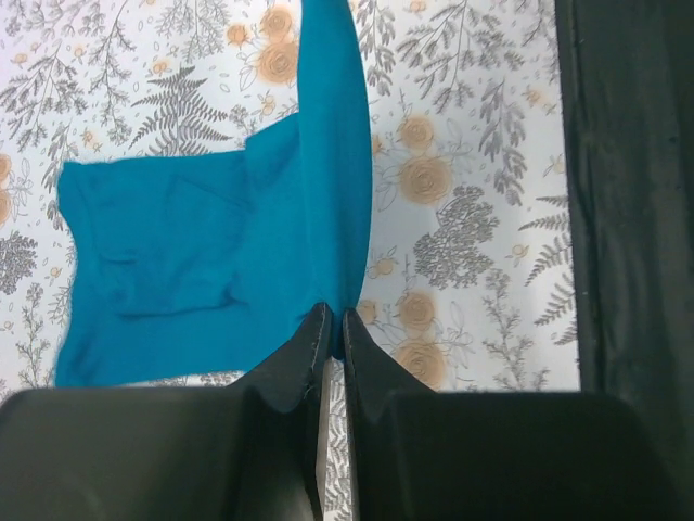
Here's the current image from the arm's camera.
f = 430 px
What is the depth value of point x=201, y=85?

394 mm

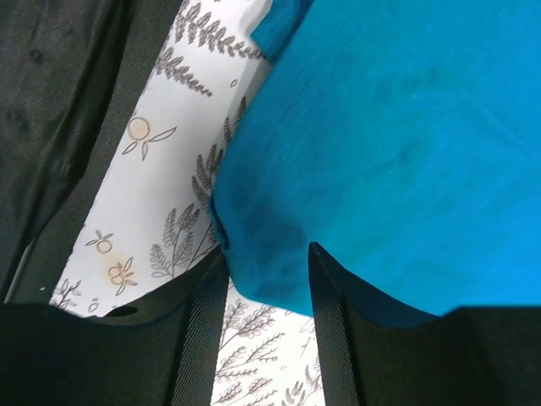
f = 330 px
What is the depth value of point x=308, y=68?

129 mm

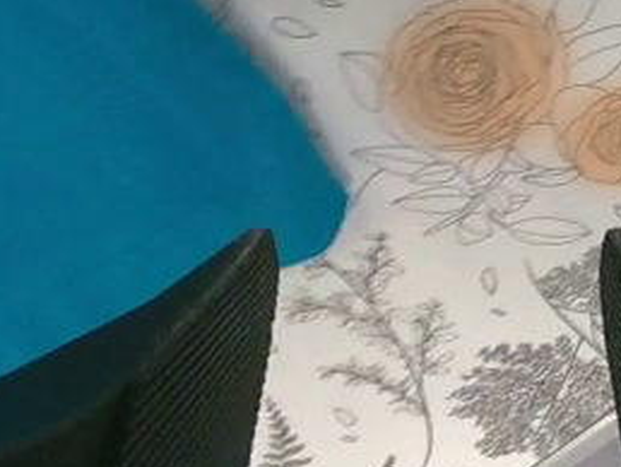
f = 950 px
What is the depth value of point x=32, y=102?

201 mm

